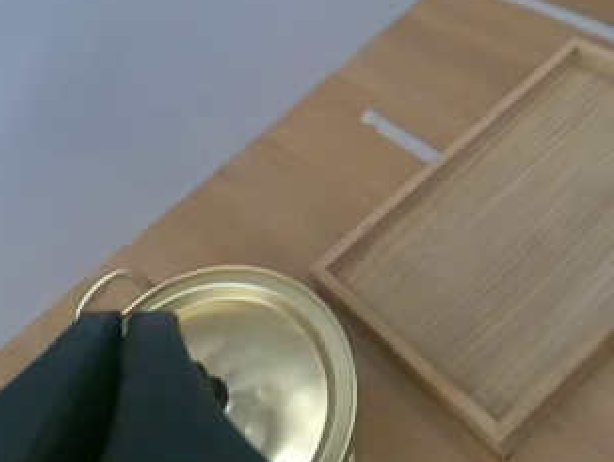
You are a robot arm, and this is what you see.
I'd like to know which is nearer the camera: pixel (388, 143) or pixel (55, 99).
pixel (55, 99)

Depth of the wooden tray at (558, 219) from the viewer (inches)? Digits only.
20.2

Could you figure out which of pixel (247, 242) and the lid at (267, 372) is farther away?
pixel (247, 242)

Where along the depth axis is pixel (301, 183), counting from the camera (inches)? Digits only.
23.5

Please give distance of the lid at (267, 372) from the wooden tray at (558, 219). I need it in inches. Digits only.
8.4

Give the depth of pixel (107, 240) relative to the camera. I need it in inches. Digits only.
23.4

What's the length of the vector from pixel (177, 73) to pixel (388, 143) (inches)? Digits only.
6.6

